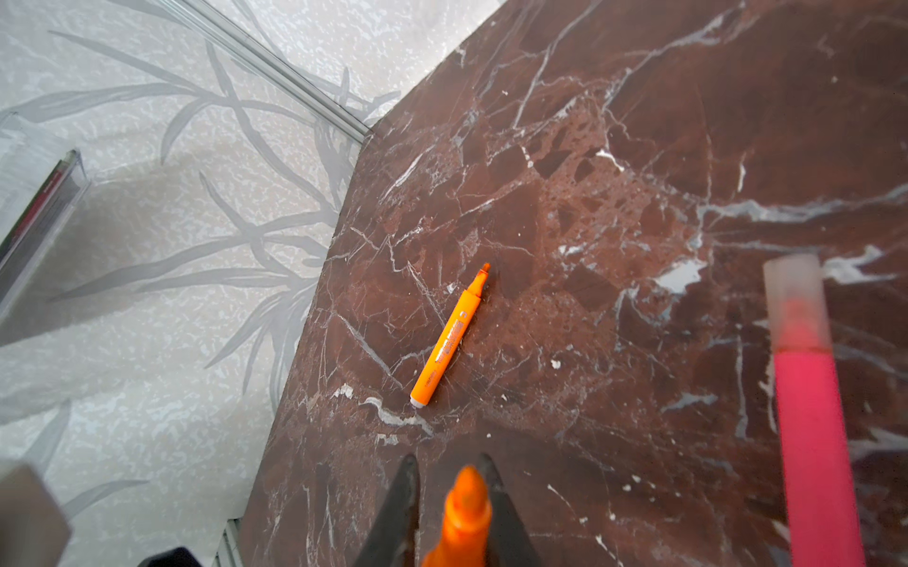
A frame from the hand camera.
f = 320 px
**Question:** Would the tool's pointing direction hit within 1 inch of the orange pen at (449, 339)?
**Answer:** No

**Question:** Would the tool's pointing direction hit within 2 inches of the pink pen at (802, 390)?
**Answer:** No

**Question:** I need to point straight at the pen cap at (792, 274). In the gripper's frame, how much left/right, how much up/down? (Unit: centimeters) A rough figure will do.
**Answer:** 14 centimeters right, 4 centimeters up

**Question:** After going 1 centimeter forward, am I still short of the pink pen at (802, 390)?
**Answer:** Yes

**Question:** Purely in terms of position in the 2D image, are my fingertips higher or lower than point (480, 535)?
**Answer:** Higher

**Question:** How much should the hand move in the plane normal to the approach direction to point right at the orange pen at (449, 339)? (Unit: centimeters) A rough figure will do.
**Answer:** 1 centimeter right, then 6 centimeters down

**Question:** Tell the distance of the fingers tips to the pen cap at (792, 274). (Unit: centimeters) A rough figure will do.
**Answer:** 15 centimeters

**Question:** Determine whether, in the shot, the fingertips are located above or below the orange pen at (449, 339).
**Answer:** Below

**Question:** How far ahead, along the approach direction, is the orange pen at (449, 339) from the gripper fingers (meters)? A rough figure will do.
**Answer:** 0.15 meters

